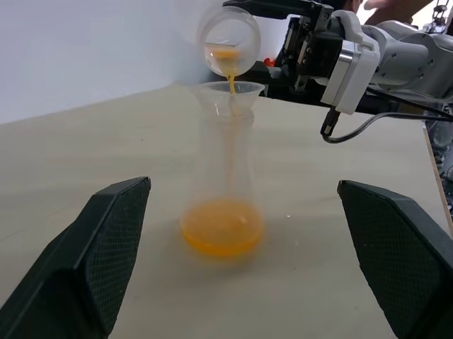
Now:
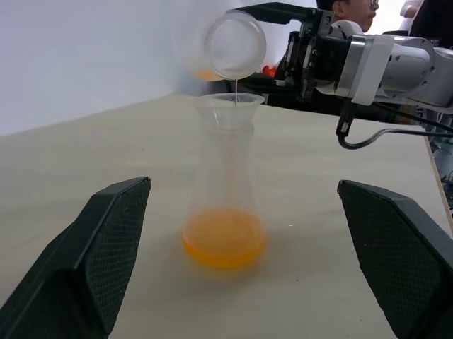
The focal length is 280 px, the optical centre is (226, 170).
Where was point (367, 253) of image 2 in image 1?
on the gripper
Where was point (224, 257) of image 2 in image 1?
[222, 246]
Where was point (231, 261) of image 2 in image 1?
[229, 251]
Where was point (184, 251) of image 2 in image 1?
[182, 240]
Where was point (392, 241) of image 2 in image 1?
on the gripper
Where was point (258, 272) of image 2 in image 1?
[256, 261]
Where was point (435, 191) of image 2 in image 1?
[434, 183]
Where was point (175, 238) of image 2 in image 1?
[174, 227]
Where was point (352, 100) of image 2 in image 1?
moved
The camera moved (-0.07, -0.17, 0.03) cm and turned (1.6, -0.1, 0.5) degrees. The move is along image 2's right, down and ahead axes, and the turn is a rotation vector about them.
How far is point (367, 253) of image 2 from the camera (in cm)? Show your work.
In image 1: it moves with the camera, so can't triangulate
Estimated depth ≈ 8.3 cm
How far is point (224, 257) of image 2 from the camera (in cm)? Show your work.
In image 1: (222, 246)
Lens distortion: small
Without the rotation = (222, 246) rotated by (-1.6, 0.1, -0.5) degrees = (223, 254)
Parallax in y = 254 - 257 = -3 px, too small to triangulate
Estimated depth ≈ 25.0 cm
